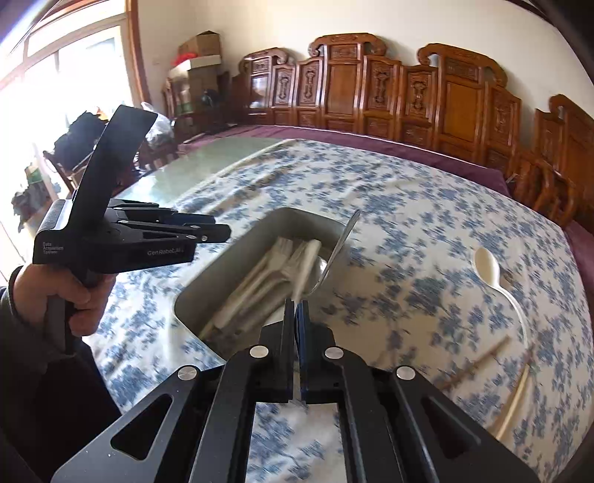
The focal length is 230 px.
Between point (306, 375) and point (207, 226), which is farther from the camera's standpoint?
point (207, 226)

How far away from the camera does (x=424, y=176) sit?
0.48 metres

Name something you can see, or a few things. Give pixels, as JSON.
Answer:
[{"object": "dark sleeve", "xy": [22, 356]}]

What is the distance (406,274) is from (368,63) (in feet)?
4.33

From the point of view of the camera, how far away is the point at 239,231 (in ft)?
1.25

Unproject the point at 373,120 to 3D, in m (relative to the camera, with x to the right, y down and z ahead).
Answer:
(0.446, -0.743, 1.106)

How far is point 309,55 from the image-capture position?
1.10 meters

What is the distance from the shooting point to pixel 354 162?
55.9 cm

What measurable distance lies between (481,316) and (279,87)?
174.2 cm

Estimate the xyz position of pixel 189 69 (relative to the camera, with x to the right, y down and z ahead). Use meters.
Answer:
(-0.870, -1.477, 1.272)

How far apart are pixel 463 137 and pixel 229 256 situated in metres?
1.25

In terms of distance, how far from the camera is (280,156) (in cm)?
62.7

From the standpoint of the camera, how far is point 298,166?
1.844 ft

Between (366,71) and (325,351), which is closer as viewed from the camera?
(325,351)

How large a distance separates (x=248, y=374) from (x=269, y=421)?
15.6cm

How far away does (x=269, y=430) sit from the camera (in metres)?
0.16

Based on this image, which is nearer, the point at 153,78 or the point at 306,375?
the point at 306,375

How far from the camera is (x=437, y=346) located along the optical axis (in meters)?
0.20
